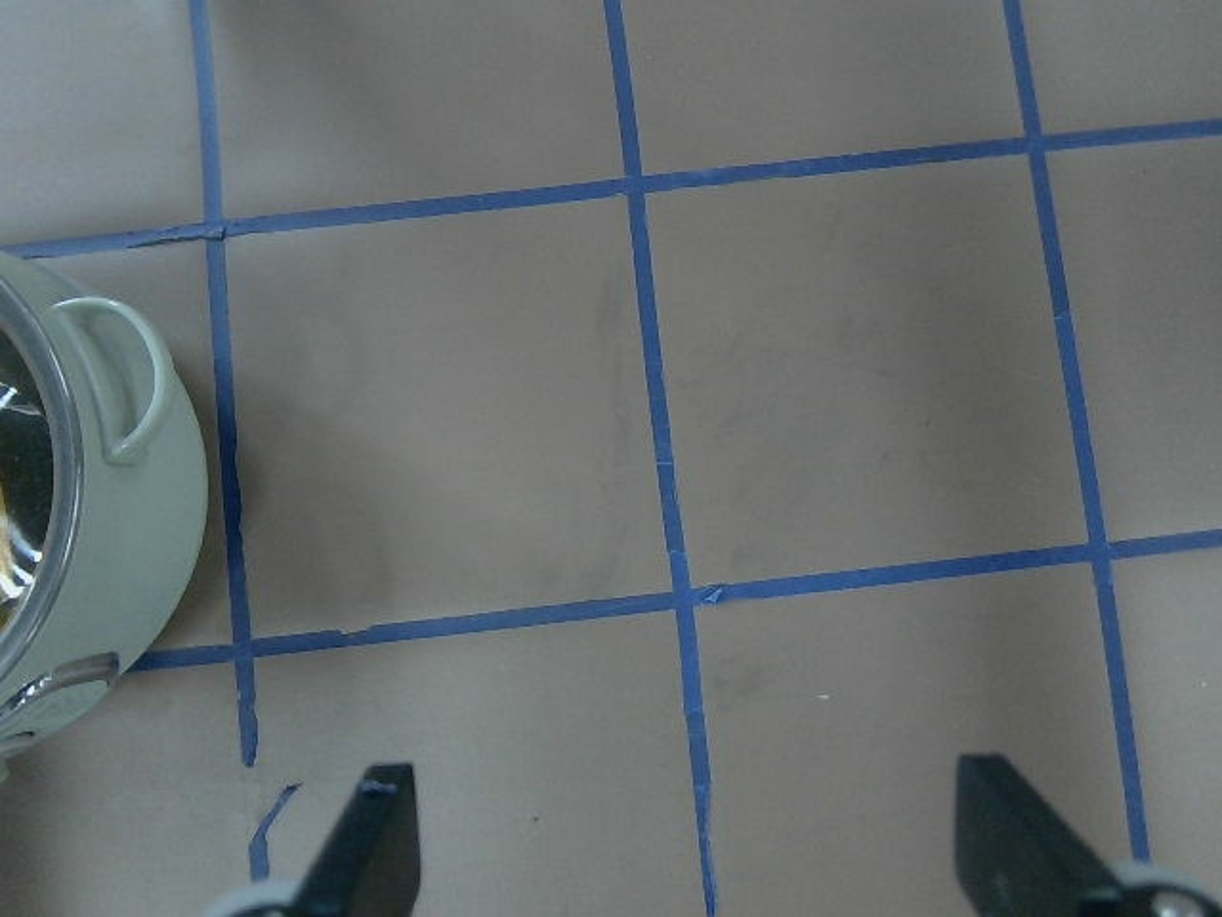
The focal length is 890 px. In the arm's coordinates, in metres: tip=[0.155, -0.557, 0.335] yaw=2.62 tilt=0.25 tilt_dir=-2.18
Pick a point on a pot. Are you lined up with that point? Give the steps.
Pot: at (104, 478)
Going straight down, the gripper lands at: (631, 651)
Gap right in the picture ≈ -0.223 m
Gap up in the picture ≈ 0.083 m
Picture right, in the arm's axes = (cos(yaw), sin(yaw)) = (cos(2.62), sin(2.62)) = (-0.867, 0.498)
Picture up, in the arm's axes = (-sin(yaw), cos(yaw)) = (-0.498, -0.867)
Move = gap right × picture right + gap up × picture up = -0.223 × (-0.867, 0.498) + 0.083 × (-0.498, -0.867) = (0.152, -0.183) m
New position = tip + move = (0.155, -0.557) + (0.152, -0.183) = (0.307, -0.740) m
Distance to move = √(0.152² + (-0.183)²) = 0.238 m
Lined up (within 0.02 m)? 0.238 ≥ 0.02, so no
